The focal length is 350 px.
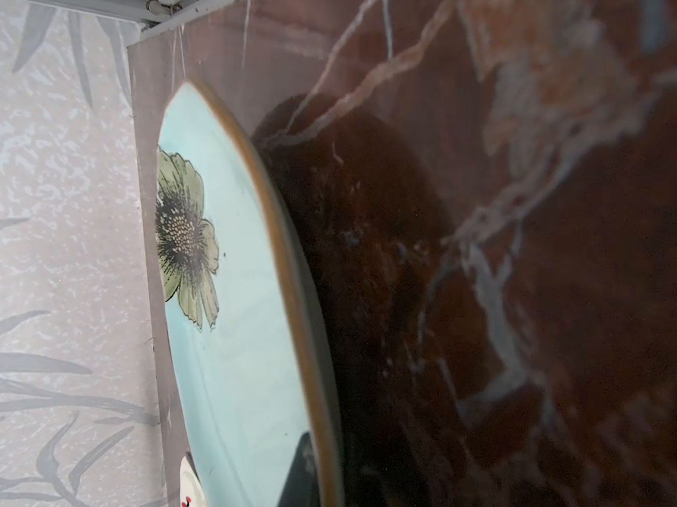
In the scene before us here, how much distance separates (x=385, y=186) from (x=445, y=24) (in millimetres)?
31

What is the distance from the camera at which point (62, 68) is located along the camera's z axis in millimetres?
389

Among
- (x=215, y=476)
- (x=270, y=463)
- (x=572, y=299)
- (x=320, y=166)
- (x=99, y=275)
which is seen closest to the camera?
(x=572, y=299)

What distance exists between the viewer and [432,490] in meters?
0.081

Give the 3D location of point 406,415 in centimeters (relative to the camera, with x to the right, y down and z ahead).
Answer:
(1.6, 3.6, 8.5)

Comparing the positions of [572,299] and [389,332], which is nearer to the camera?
[572,299]

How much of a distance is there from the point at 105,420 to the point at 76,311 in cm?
20.5

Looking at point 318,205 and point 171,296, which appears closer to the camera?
point 318,205

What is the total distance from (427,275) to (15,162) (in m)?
0.525

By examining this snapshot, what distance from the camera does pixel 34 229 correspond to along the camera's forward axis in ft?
1.410

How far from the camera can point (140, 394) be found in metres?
0.593

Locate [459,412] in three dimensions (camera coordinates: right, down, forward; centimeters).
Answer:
(2.5, 3.0, 7.2)

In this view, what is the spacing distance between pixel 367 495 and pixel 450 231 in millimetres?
52

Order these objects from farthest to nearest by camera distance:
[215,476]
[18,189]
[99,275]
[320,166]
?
[99,275]
[18,189]
[215,476]
[320,166]

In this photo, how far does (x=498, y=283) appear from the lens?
62mm

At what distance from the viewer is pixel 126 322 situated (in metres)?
0.536

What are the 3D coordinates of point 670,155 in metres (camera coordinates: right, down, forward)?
(0.040, -0.011, 0.043)

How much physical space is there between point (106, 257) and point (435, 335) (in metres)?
0.544

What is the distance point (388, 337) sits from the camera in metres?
0.087

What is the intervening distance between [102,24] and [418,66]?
0.488 m

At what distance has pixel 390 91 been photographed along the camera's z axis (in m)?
0.077

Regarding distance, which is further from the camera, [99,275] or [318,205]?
[99,275]

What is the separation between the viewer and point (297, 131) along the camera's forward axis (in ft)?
0.361
